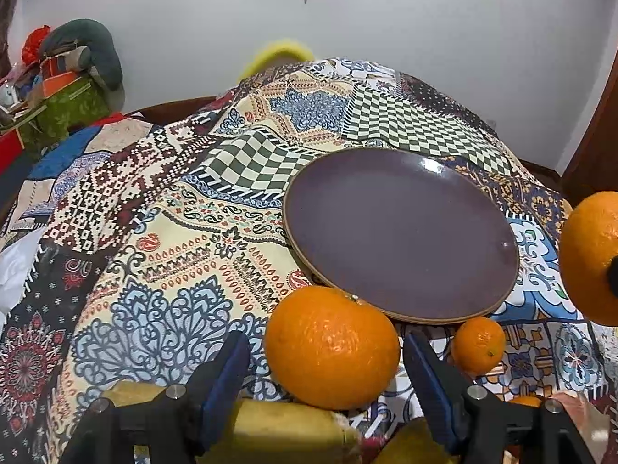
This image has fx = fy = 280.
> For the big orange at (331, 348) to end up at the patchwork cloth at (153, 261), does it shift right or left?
left
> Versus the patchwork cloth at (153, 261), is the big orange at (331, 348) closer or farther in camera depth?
closer
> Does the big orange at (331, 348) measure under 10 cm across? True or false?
true
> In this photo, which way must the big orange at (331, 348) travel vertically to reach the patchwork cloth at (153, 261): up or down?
up
